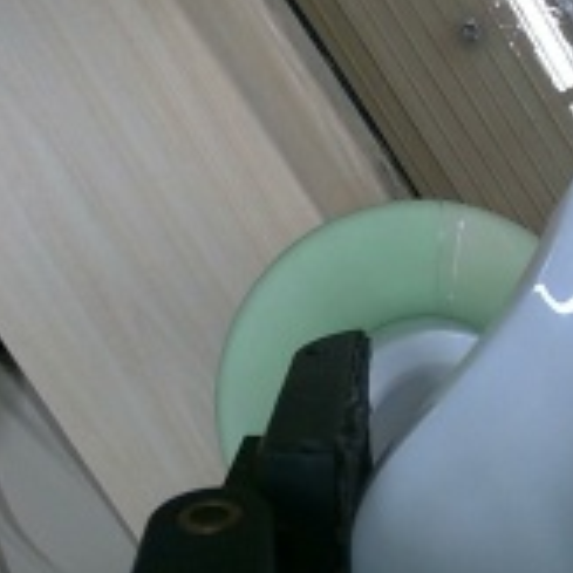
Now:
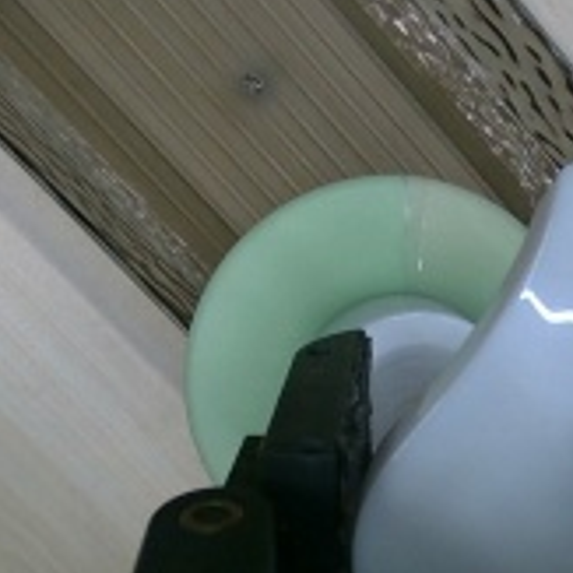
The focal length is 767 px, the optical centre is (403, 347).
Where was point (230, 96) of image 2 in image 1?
[448, 39]
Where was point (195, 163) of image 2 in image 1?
[409, 89]
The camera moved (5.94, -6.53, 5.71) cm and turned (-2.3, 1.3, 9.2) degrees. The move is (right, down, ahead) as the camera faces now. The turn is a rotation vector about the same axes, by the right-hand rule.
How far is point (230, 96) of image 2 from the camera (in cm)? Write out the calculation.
Same point in image 1: (448, 39)
Lens distortion: small
With the camera's turn undone = (448, 39) rotated by (2.3, -1.3, -9.2) degrees = (378, 1)
Shift in x = 378 − 230 = 148 px
Pixels from centre = 378 − 403 = -25 px
Depth = (focal length × move right − pixels from centre × move ahead) / shift = (767 × 5.94 − (-25) × 5.71) / 148 = (4555.98 − (-142.75)) / 148 = 4698.73 / 148 = 31.7 cm
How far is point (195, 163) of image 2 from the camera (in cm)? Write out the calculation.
Same point in image 1: (409, 89)
Lens distortion: small
With the camera's turn undone = (409, 89) rotated by (2.3, -1.3, -9.2) degrees = (347, 58)
Shift in x = 347 − 195 = 152 px
Pixels from centre = 347 − 403 = -56 px
Depth = (focal length × move right − pixels from centre × move ahead) / shift = (767 × 5.94 − (-56) × 5.71) / 152 = (4555.98 − (-319.76)) / 152 = 4875.74 / 152 = 32.1 cm
